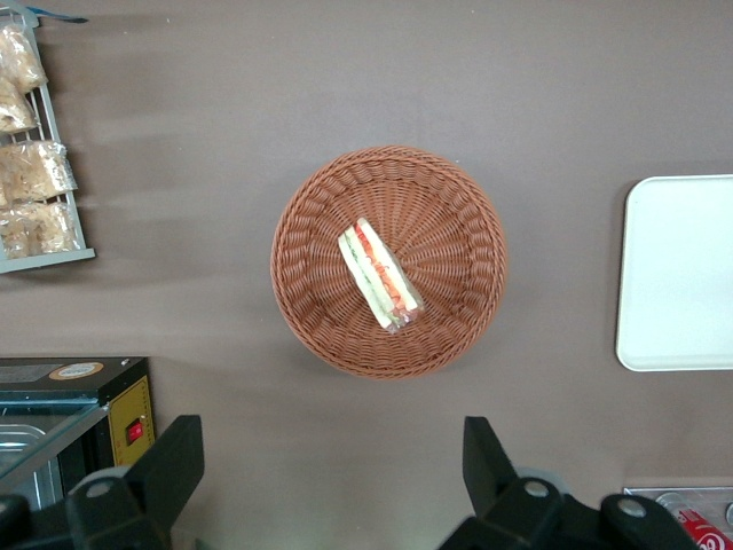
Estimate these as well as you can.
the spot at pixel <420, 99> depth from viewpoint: 0.572 meters
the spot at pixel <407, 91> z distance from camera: 0.571 meters
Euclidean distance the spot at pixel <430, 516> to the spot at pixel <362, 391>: 0.225 meters
